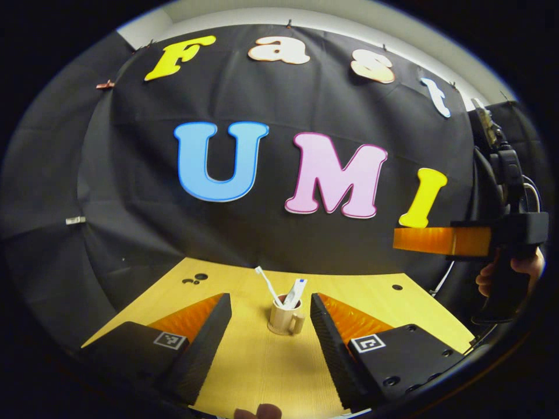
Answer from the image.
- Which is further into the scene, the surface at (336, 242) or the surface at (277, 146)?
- The surface at (336, 242).
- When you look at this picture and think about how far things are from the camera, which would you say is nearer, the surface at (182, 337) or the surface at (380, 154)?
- The surface at (182, 337).
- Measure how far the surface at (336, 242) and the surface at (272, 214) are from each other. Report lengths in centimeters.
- 29.4 centimetres.
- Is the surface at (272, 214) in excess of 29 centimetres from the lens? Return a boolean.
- True
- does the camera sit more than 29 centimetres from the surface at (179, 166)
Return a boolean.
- True
